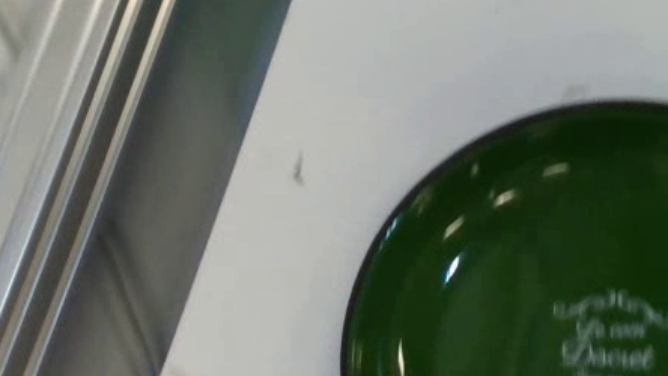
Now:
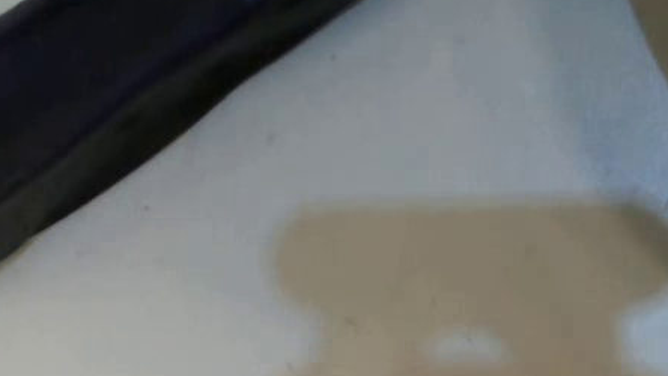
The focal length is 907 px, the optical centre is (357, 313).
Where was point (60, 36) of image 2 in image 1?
out of view
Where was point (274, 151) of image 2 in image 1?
out of view
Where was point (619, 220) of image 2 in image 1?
out of view
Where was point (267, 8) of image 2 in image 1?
out of view
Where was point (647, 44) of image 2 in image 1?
out of view
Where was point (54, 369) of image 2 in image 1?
out of view
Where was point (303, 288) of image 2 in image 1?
out of view
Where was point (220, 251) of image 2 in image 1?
out of view
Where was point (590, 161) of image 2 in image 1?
out of view
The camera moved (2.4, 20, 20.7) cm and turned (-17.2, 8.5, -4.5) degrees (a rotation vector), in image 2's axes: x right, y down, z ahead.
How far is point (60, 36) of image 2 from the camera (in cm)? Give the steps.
Match in image 1: out of view, so can't triangulate
Depth by eye ≈ 20.4 cm
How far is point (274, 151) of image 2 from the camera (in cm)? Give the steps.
Match in image 1: out of view, so can't triangulate
Depth by eye ≈ 23.5 cm
